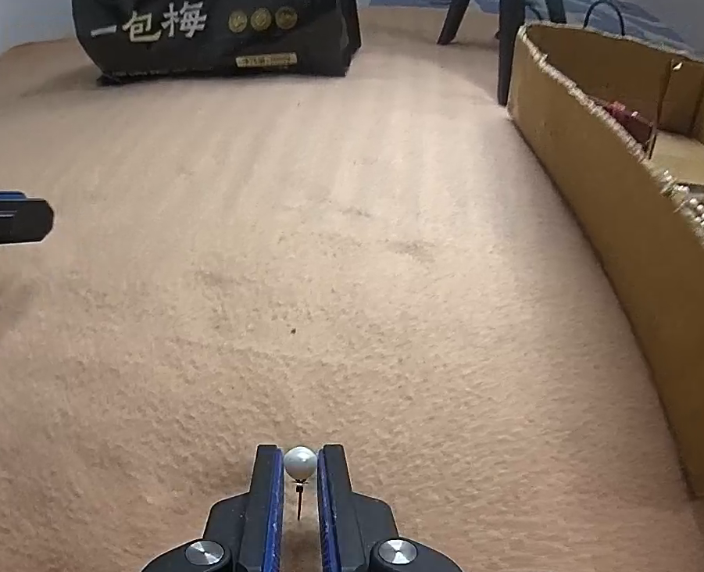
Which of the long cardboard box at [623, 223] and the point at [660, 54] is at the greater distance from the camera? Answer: point at [660, 54]
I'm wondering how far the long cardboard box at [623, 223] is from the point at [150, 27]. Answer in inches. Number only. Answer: 14.2
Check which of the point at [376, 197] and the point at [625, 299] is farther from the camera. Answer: point at [376, 197]
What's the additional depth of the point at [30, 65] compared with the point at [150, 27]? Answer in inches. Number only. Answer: 4.9
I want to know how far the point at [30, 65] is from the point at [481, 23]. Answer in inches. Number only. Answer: 20.7
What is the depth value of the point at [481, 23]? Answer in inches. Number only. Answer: 17.6
